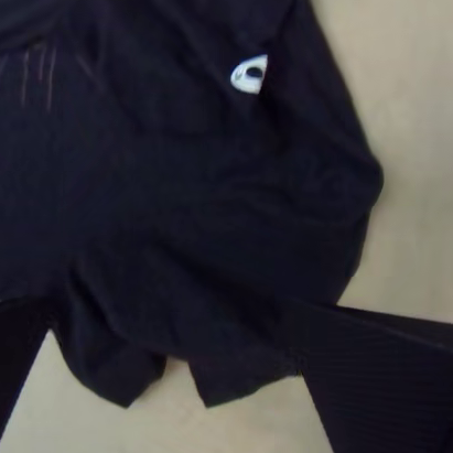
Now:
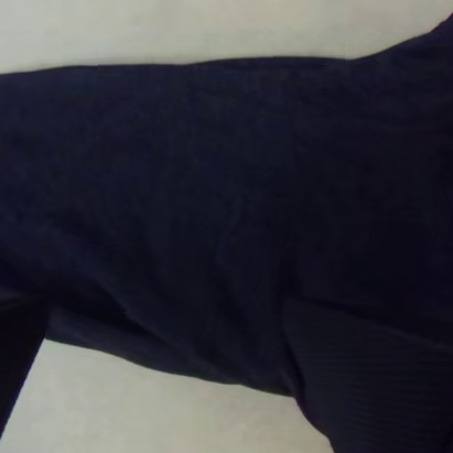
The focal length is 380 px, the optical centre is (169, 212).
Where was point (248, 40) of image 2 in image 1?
out of view
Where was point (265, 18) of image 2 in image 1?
out of view
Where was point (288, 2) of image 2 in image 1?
out of view
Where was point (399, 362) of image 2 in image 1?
on the gripper
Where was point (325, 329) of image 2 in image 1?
on the gripper
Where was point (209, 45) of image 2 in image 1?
out of view
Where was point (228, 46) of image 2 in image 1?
out of view
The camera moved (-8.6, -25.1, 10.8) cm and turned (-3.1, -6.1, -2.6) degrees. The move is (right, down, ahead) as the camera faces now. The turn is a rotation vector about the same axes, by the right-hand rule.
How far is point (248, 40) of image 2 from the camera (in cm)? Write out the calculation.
In image 1: out of view, so can't triangulate
Depth: about 18.4 cm
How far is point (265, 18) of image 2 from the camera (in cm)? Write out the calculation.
In image 1: out of view, so can't triangulate
Depth: about 18.1 cm
